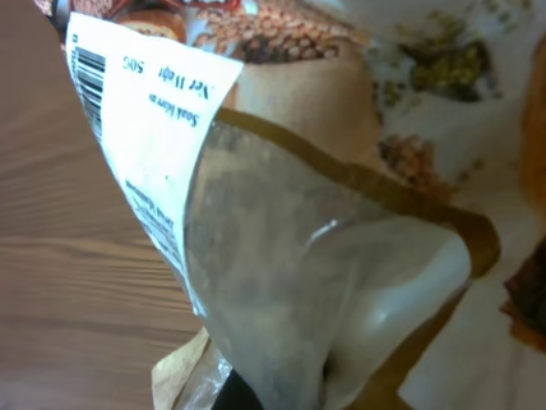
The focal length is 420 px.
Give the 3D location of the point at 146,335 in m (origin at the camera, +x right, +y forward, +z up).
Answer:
(-0.104, 0.352, -0.108)

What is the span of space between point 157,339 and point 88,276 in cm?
8.4

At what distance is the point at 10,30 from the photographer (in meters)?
0.38

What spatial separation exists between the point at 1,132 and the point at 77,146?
0.09m

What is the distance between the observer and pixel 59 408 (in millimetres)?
401

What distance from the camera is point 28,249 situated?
0.40 m

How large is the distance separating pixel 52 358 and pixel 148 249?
0.517ft

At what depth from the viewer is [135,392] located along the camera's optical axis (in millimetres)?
362

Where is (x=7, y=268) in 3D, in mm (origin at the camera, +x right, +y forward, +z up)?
(-250, 411, -60)

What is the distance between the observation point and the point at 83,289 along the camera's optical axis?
1.231 ft

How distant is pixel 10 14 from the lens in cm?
38.2

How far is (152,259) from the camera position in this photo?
0.34 metres

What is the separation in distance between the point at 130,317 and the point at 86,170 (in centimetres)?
12.9

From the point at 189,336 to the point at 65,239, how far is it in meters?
0.14

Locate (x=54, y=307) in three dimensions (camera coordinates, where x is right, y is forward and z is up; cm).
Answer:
(-19.7, 39.2, -9.3)

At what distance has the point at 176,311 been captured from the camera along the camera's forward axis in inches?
13.27

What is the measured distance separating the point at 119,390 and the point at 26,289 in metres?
0.13

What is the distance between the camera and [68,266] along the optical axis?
0.38 metres
